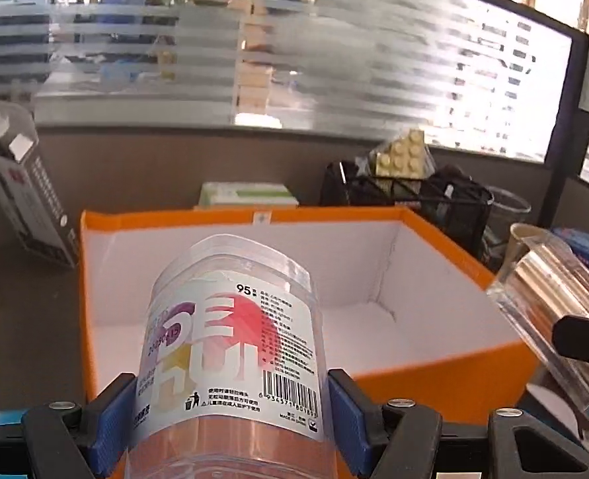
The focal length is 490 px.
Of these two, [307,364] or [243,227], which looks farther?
[243,227]

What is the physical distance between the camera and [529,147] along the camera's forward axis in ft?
2.259

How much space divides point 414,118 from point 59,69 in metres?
0.417

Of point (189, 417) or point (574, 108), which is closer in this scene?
point (189, 417)

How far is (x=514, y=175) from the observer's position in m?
0.688

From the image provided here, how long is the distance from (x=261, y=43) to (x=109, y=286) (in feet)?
0.978

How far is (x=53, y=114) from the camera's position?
452 mm

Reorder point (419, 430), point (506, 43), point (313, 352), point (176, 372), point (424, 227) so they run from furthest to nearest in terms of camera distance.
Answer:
point (506, 43) → point (424, 227) → point (313, 352) → point (176, 372) → point (419, 430)

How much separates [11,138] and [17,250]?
16.8 centimetres

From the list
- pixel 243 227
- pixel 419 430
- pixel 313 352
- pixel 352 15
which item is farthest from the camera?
pixel 352 15

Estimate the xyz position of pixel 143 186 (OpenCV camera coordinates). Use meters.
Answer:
(-0.161, -0.058, 0.511)

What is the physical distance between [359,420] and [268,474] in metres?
0.024

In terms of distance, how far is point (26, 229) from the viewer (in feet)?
1.435

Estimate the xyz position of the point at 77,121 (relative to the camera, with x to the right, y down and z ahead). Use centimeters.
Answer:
(-22.0, -12.5, 46.4)

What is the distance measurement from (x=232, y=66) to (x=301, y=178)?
0.500ft

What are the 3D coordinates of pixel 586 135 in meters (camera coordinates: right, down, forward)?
(0.462, -0.165, 0.665)

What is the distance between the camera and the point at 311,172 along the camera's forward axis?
22.52 inches

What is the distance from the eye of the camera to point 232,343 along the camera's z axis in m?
0.122

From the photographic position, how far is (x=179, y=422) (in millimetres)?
106

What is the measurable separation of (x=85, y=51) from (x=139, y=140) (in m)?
0.111

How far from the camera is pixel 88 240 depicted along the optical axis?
0.345 meters

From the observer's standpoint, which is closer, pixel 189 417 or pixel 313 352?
pixel 189 417

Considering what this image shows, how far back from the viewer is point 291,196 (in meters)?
0.541
